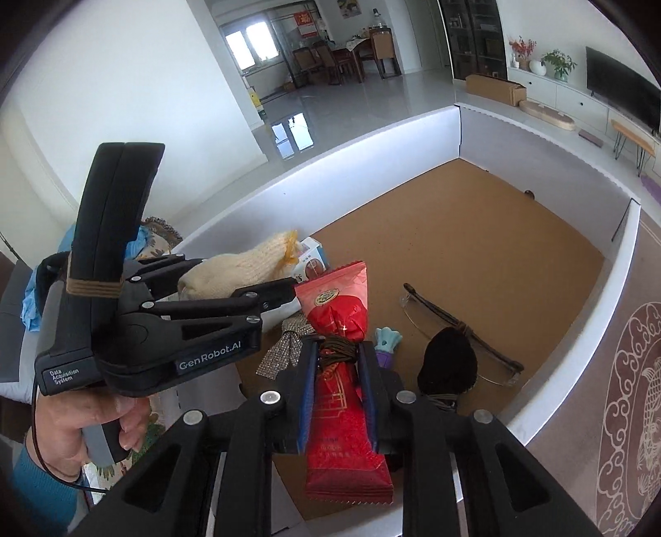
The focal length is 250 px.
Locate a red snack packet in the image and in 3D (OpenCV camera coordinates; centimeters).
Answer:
[343, 417], at (0.4, 5.8, 10.1)

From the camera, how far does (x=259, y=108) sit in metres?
2.89

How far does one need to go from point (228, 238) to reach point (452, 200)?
0.960 feet

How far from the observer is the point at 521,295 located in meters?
0.21

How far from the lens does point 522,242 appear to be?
24.0cm

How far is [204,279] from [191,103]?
1836 millimetres

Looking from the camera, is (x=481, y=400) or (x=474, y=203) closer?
(x=481, y=400)

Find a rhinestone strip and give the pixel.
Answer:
(285, 351)

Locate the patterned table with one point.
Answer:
(632, 393)

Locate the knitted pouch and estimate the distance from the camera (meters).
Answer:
(240, 269), 0.167 meters

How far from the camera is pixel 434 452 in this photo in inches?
2.10

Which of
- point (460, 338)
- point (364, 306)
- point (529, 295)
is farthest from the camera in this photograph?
point (529, 295)

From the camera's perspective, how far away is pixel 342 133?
1803 millimetres

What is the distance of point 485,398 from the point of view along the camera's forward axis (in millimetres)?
170

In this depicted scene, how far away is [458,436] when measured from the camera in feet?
0.21

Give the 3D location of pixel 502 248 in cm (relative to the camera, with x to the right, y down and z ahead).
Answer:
(19.1, -4.1, 24.4)

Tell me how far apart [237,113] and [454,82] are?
9.000 ft

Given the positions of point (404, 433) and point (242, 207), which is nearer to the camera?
point (404, 433)

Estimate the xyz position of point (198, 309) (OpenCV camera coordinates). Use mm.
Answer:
(-73, 13, 124)

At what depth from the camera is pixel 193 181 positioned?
159.6 cm

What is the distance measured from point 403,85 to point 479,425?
3677 mm

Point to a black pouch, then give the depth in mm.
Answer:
[448, 364], 159 mm
